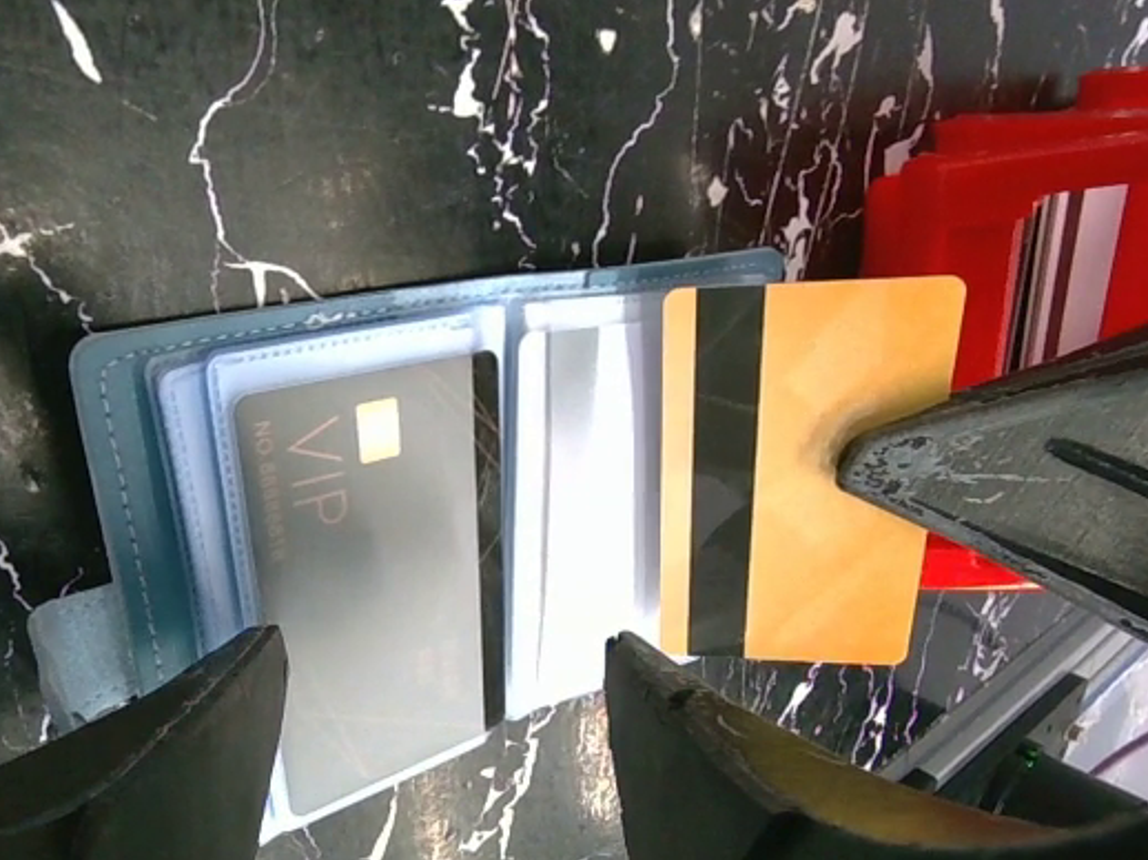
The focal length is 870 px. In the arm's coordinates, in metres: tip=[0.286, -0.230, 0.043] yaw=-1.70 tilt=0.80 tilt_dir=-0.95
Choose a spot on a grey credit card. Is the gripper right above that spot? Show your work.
Grey credit card: pixel (371, 473)
Going straight down, the gripper lands at: (370, 603)
Error right in the image ~ 0.001 m
Error up in the image ~ 0.025 m
Image right, in the arm's axes = (cos(yaw), sin(yaw)) = (cos(-1.70), sin(-1.70)) = (-0.129, -0.992)
Image up, in the arm's axes = (-sin(yaw), cos(yaw)) = (0.992, -0.129)
Move = error right * image right + error up * image up = 0.001 * (-0.129, -0.992) + 0.025 * (0.992, -0.129) = (0.025, -0.004) m
Target = tip + move = (0.286, -0.230) + (0.025, -0.004) = (0.311, -0.234) m
Length of the move = sqrt(0.025**2 + (-0.004)**2) = 0.025 m
Lined up (within 0.02 m)? 0.025 >= 0.02, so no
